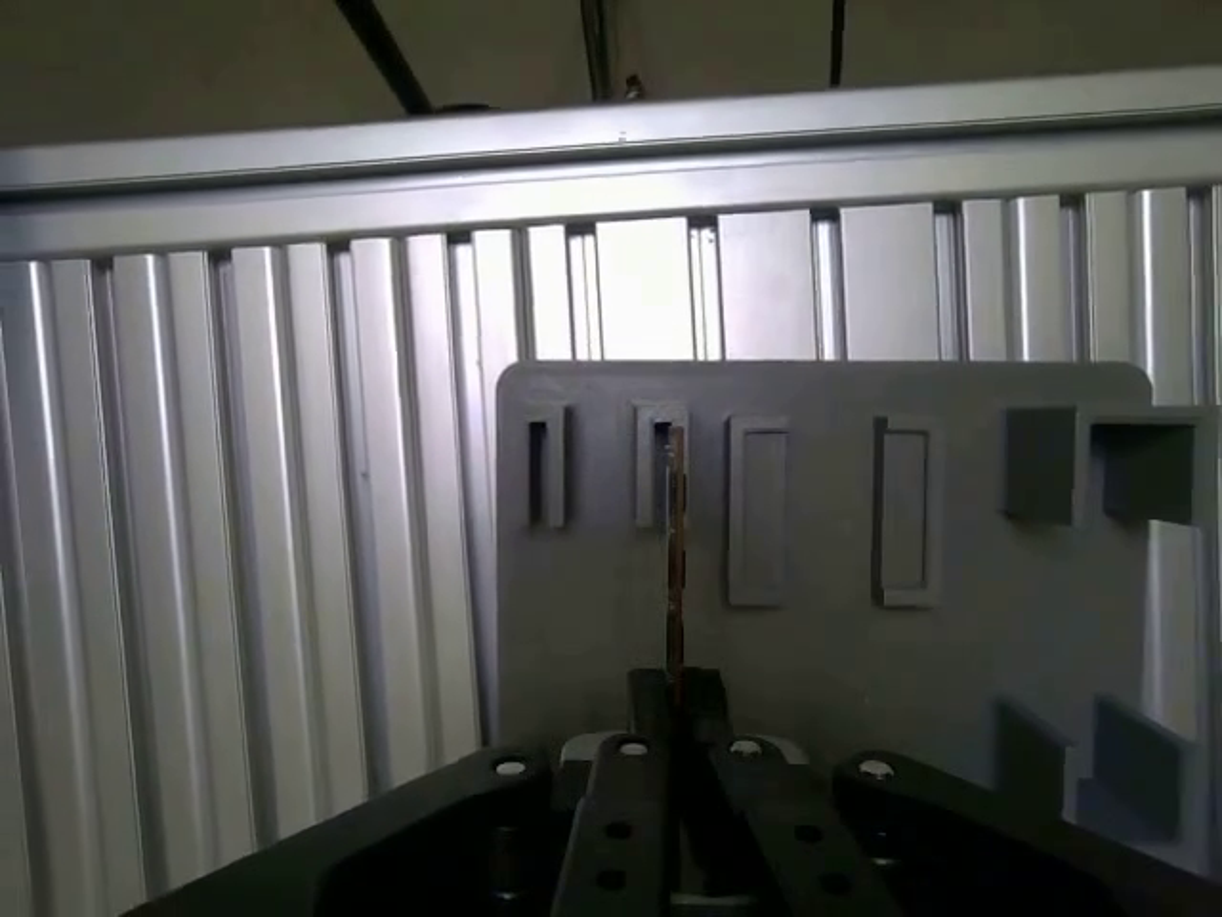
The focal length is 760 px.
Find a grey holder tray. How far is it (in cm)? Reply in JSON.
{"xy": [919, 535], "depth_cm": 23.0}
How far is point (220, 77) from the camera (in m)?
1.067
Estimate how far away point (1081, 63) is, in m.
1.034
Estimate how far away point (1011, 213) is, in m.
0.241
